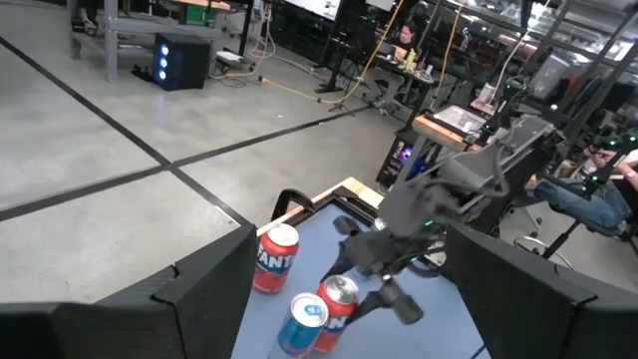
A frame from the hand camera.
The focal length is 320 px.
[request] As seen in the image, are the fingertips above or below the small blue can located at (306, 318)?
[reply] The fingertips appear above the small blue can located at (306, 318) in the image.
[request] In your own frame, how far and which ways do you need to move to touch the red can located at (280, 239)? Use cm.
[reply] Head 8.0 cm to the left, 21.3 cm down and 36.7 cm forward.
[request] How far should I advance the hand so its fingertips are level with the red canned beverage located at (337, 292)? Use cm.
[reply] 29.5 cm in the pointing direction.
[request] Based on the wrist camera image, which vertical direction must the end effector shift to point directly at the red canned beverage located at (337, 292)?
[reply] Go down.
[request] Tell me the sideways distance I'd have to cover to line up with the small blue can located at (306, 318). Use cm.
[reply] Should be 3.2 cm to the left.
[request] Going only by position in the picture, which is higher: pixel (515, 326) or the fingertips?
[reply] In the picture, the fingertips appear higher than pixel (515, 326).
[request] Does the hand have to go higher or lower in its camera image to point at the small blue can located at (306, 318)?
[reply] Head down to aim at the small blue can located at (306, 318).
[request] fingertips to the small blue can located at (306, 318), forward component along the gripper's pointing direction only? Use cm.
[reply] Around 23.3 cm forward.
